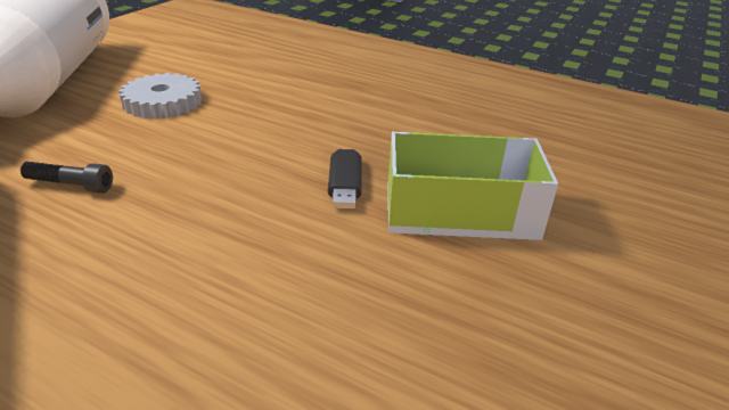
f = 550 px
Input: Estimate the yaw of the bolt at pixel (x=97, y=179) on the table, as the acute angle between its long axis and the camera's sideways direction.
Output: ~8 deg
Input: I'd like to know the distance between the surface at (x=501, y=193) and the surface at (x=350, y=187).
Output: ~8.1 cm
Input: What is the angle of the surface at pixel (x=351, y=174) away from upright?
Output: ~88 deg
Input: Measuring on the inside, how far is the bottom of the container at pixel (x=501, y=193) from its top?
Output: ~3.2 cm
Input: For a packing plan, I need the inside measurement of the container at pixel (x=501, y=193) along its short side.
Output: ~4.1 cm
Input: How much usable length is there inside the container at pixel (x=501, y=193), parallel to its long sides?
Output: ~7.5 cm
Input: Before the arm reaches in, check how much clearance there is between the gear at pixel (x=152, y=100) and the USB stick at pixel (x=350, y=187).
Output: ~11.8 cm
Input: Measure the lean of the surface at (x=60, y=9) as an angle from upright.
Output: ~35 deg
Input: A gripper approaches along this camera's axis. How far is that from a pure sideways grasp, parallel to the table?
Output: ~36 deg
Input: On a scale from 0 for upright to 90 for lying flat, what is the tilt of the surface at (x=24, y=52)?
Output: ~20 deg
